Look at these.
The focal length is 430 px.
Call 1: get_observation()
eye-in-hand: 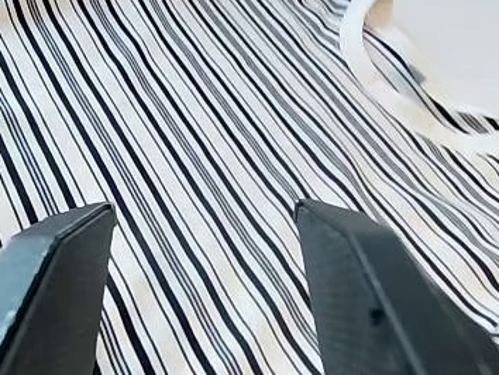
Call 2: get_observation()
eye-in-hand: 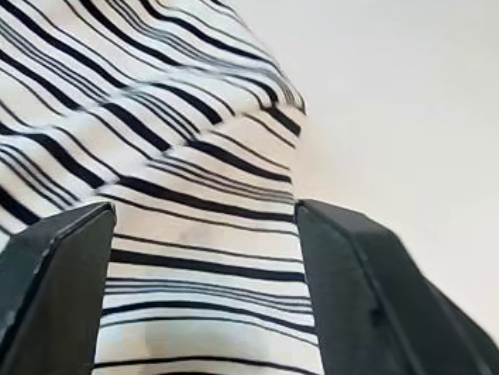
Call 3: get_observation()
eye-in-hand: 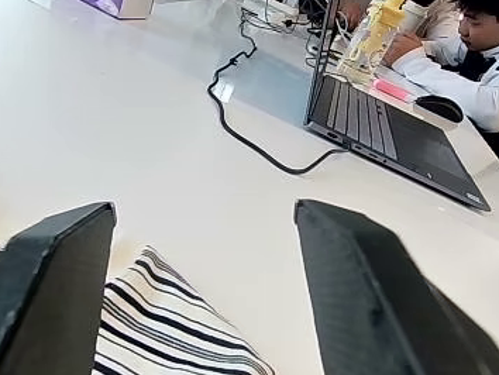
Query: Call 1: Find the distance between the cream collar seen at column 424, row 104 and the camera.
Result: 29.0 cm.
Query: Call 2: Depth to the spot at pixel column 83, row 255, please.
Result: 7.9 cm.
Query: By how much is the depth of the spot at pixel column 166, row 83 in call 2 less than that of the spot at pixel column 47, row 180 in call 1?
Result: 3.0 cm.
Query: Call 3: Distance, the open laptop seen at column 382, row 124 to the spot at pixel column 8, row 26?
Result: 52.8 cm.
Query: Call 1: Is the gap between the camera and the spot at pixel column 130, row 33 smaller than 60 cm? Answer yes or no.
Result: Yes.
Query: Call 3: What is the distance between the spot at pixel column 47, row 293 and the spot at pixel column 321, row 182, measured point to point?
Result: 38.7 cm.
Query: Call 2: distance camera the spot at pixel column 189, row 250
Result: 12.6 cm.
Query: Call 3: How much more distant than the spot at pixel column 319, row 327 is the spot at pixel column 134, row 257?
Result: 13.4 cm.
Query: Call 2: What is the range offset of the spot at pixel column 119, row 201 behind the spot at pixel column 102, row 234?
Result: 3.5 cm.
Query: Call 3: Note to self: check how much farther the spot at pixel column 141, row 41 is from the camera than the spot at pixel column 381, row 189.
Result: 9.4 cm.
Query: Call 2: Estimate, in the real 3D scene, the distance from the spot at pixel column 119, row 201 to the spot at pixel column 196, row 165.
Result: 2.8 cm.
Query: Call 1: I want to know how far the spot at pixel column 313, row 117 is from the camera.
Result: 25.3 cm.
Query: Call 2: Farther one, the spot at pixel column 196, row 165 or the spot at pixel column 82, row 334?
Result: The spot at pixel column 196, row 165.
